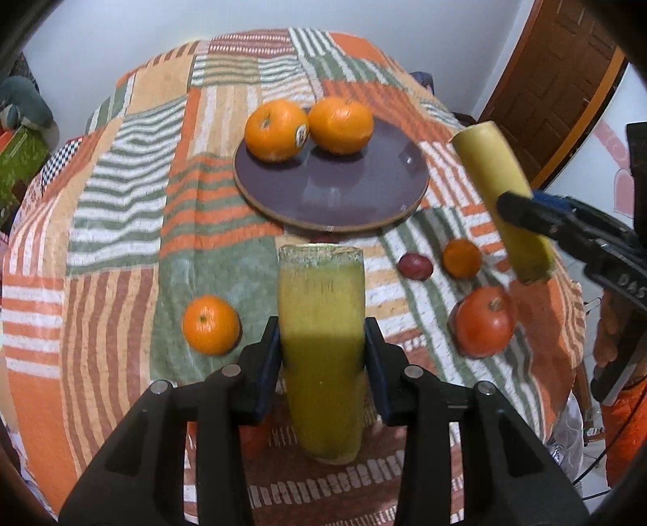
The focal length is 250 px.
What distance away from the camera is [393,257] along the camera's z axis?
7.65 inches

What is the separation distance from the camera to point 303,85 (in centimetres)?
30.9

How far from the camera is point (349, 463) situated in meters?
0.112

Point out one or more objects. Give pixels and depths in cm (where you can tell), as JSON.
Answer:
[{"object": "dark red plum", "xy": [414, 266], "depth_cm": 17.9}, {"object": "purple plate", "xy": [343, 194], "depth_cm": 22.2}, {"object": "wooden door", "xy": [562, 81]}, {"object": "red-orange fruit", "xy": [483, 322], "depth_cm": 13.6}]

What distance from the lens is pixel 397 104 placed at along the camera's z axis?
34.1cm

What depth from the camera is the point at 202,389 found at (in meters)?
0.065

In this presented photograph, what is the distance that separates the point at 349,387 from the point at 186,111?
380mm

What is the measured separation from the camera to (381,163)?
0.806ft

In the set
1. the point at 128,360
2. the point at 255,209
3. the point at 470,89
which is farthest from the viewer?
the point at 470,89

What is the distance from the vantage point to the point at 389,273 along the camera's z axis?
0.606ft

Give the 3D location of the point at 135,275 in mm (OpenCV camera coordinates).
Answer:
(-162, 12, 168)

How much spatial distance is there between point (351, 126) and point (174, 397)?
239 millimetres

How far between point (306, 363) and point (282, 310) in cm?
2.4

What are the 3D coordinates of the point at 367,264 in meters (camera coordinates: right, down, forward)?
(0.032, 0.003, 0.186)

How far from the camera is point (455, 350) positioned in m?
0.158

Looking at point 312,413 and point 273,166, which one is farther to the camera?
point 273,166

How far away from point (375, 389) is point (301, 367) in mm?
31

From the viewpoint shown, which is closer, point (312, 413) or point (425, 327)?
point (312, 413)
